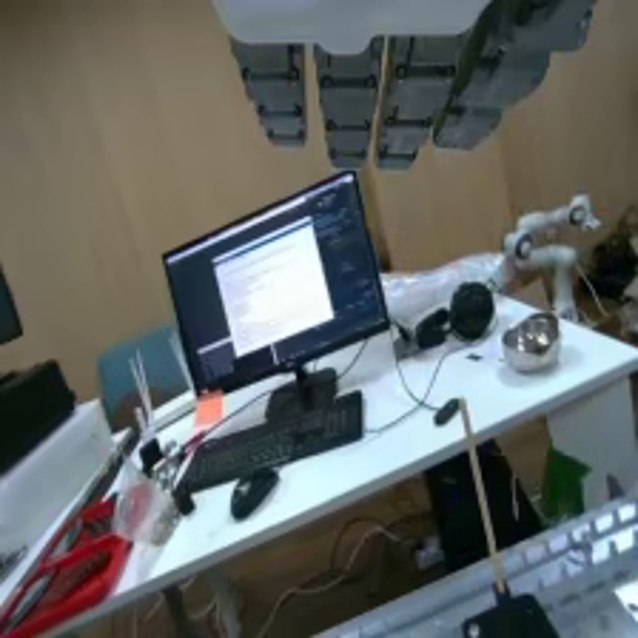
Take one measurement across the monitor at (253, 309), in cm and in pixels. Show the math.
Real size ≈ 53.7 cm
Edge pixels: (181, 328), (377, 277)
Apparent size = sqrt((377 - 181)^2 + (328 - 277)^2) = 203 px
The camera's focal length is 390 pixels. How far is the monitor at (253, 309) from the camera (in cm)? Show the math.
Depth = focal length * real size / apparent size = 390 * 53.7 / 203 = 103.2 cm
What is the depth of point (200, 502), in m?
0.83
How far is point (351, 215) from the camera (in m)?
1.00
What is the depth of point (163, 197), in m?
2.63
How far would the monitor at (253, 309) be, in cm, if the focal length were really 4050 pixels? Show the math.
Depth = focal length * real size / apparent size = 4050 * 53.7 / 203 = 1071.4 cm
